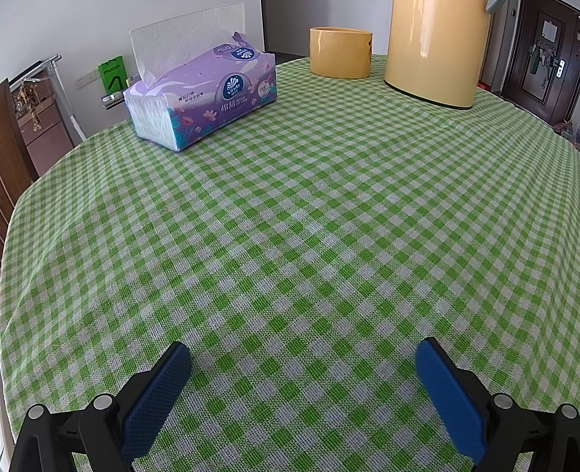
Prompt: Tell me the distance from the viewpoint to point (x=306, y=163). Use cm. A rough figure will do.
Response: approx. 19 cm

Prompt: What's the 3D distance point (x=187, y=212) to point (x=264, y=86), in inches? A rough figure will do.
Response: approx. 6 in

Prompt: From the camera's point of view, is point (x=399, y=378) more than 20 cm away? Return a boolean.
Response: false

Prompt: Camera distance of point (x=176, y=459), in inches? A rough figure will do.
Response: approx. 3 in

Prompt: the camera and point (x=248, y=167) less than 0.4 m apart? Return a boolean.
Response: true

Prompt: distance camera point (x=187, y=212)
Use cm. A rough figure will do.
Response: approx. 17 cm

